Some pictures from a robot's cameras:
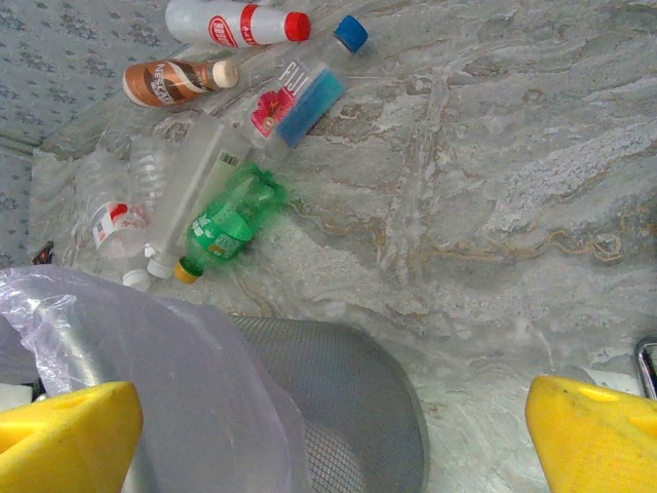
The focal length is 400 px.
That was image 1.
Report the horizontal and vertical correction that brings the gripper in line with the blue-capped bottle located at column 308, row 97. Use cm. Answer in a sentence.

Jog 2.2 centimeters left and 3.5 centimeters up.

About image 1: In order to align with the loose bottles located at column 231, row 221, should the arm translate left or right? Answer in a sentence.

Pretty sure it's left.

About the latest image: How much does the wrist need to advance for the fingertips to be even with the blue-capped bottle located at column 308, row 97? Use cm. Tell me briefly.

About 37.2 centimeters along the axis.

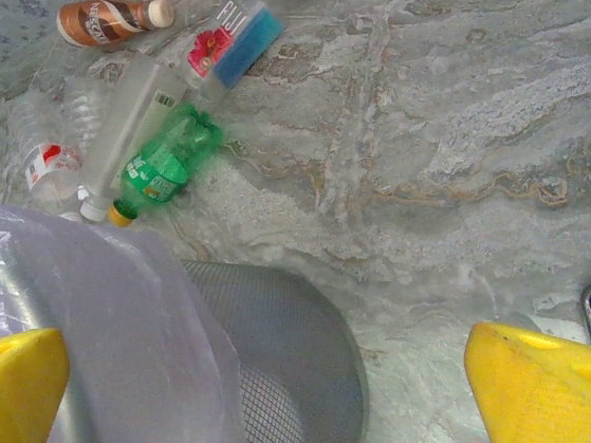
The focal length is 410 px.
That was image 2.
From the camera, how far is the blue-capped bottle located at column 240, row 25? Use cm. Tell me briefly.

Roughly 40.2 centimeters from the viewpoint.

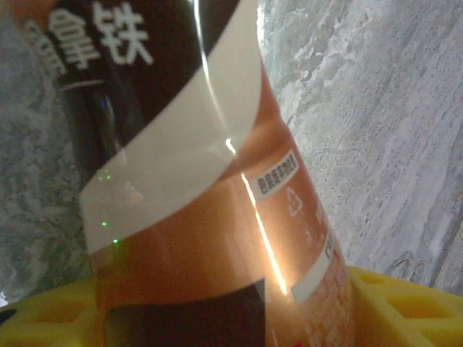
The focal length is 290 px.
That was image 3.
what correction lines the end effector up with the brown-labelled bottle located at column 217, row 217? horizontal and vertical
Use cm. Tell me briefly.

0.4 centimeters left and 4.2 centimeters up.

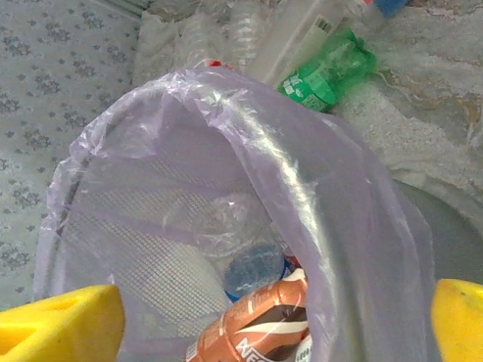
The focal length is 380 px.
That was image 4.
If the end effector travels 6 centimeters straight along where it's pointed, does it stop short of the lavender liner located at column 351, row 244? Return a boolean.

False

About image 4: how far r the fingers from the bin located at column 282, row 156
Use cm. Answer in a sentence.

That's about 5.2 centimeters.

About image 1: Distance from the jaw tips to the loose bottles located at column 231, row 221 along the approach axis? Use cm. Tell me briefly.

About 32.7 centimeters along the axis.

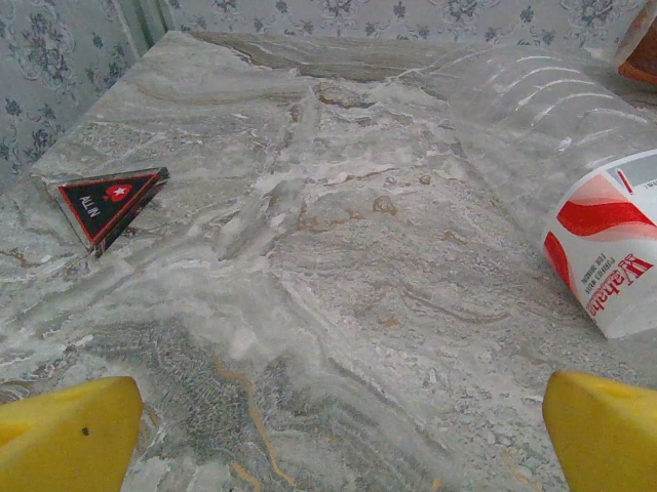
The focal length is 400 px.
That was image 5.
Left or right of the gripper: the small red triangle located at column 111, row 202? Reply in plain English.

Left for the small red triangle located at column 111, row 202.

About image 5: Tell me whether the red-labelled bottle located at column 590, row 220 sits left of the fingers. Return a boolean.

False

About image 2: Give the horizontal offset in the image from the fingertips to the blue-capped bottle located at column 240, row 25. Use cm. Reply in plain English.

For the blue-capped bottle located at column 240, row 25: 2.1 centimeters left.

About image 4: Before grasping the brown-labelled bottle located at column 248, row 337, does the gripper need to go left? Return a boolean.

True

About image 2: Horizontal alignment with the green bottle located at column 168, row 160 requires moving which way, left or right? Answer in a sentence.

That's left.

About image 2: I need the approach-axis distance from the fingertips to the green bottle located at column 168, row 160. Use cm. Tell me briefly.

About 33.1 centimeters along the axis.

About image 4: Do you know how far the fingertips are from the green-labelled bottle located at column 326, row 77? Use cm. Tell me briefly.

35.9 centimeters, roughly.

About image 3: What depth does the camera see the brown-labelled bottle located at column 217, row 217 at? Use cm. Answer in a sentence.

The brown-labelled bottle located at column 217, row 217 sits about 5.2 centimeters away.

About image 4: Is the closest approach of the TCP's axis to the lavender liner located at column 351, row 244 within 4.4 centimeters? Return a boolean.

True

